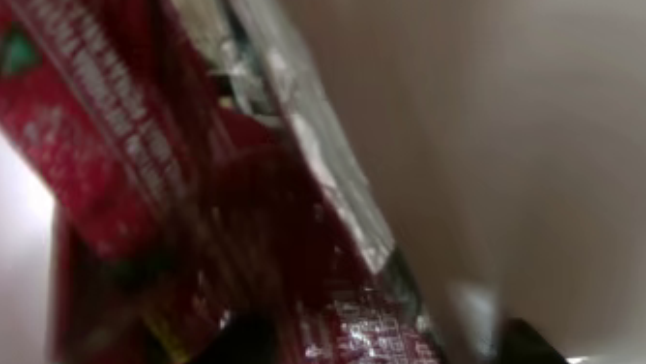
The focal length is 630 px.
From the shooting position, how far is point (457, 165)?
0.093 meters

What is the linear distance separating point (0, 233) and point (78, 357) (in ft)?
0.075

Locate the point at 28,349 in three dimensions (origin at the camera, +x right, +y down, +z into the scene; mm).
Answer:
(-47, 27, 109)

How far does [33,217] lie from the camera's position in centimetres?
10.6

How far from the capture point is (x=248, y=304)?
0.102 metres

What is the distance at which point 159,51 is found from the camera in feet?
0.294

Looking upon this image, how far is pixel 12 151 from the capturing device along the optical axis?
0.331ft

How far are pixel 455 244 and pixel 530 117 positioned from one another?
0.024 meters

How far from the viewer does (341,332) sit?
99 millimetres

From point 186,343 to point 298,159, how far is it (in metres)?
0.036

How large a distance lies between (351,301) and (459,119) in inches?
1.27

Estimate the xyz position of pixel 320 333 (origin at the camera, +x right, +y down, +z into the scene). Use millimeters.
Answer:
(0, 23, 99)

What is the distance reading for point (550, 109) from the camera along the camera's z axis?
0.288 ft

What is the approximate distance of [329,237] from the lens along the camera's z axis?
0.316ft

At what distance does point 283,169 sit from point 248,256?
1.5 centimetres

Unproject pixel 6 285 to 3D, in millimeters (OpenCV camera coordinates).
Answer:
(-50, 16, 106)

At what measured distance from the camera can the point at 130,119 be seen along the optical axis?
0.301ft

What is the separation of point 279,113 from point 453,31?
0.090ft

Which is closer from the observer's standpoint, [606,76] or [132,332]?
[606,76]
